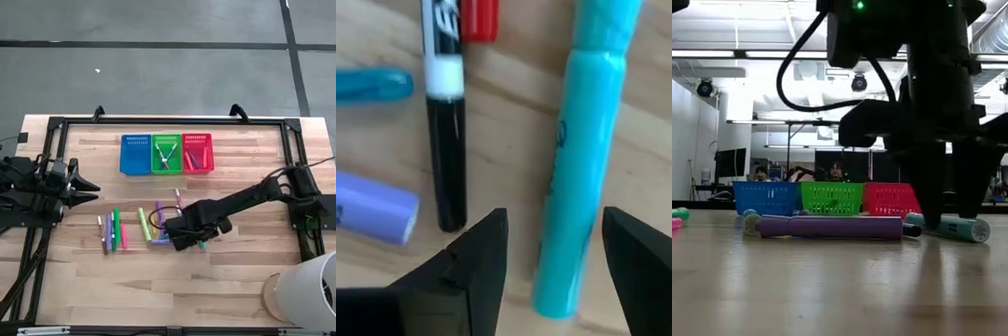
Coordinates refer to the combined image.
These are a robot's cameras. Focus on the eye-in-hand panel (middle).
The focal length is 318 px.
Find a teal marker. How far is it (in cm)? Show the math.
Location: (577, 156)
Edge pixels: (556, 145), (608, 157)
Apparent size = sqrt((608 - 556)^2 + (157 - 145)^2) = 53 px
True size ≈ 1.7 cm
Depth = focal length * true size / apparent size = 318 * 1.7 / 53 = 10.2 cm
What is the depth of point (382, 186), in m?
0.105
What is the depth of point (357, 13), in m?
0.094
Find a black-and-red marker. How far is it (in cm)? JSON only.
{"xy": [448, 136], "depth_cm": 9.9}
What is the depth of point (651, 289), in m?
0.072
